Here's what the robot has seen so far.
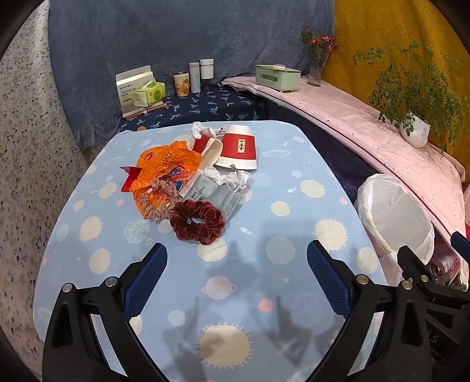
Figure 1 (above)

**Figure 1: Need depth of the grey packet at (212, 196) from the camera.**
30.0 cm, roughly.

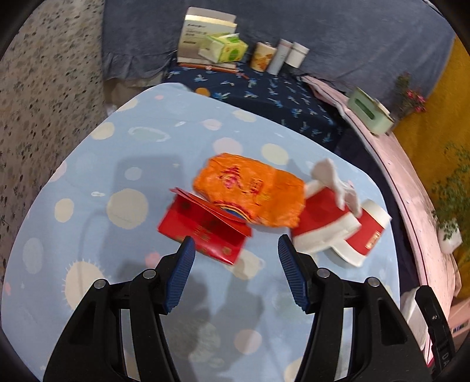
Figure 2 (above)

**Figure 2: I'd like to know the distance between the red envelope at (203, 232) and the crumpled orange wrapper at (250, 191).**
That's roughly 7.4 cm.

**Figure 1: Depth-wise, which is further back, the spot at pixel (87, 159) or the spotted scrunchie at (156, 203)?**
I think the spot at pixel (87, 159).

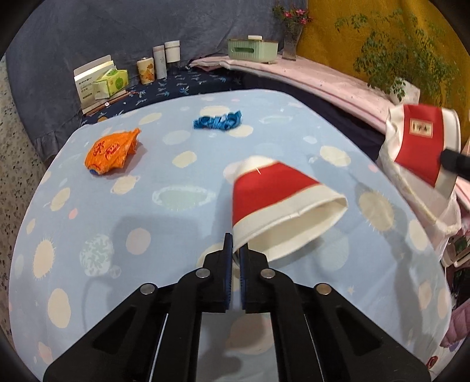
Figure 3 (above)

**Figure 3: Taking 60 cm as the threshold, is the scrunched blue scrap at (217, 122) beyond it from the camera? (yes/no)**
No.

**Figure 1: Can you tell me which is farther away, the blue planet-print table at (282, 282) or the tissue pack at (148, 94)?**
Probably the tissue pack.

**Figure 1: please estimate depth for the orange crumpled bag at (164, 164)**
Around 30.8 cm.

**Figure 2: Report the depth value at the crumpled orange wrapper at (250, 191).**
That's 21.5 cm.

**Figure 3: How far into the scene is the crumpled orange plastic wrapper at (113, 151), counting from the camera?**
Maybe 22.1 cm.

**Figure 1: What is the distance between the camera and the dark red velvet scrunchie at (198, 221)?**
The depth is 27.1 cm.

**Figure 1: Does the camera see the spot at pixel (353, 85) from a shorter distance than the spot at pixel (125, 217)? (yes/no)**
No.

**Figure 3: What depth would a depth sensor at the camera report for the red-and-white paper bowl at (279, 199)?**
Somewhere near 11.9 cm.

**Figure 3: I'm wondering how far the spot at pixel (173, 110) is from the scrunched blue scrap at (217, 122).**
I'd say 14.2 cm.

